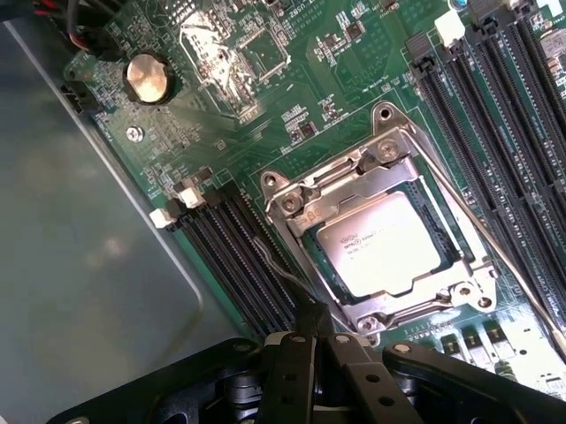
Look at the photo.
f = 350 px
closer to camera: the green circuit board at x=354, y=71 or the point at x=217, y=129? The green circuit board at x=354, y=71.
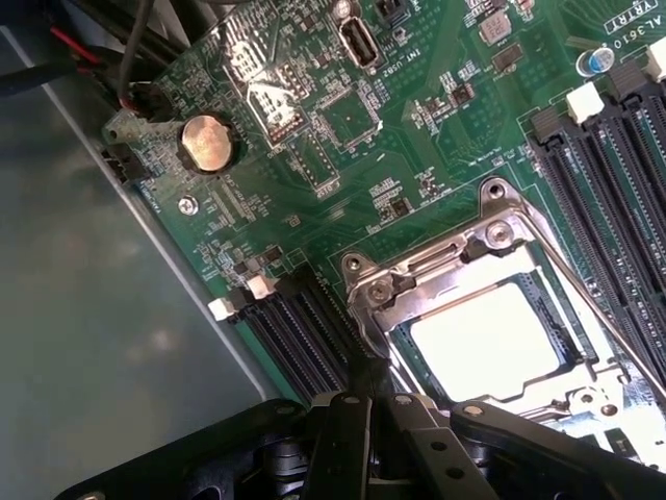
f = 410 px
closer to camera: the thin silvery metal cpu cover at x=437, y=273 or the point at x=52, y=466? The point at x=52, y=466.
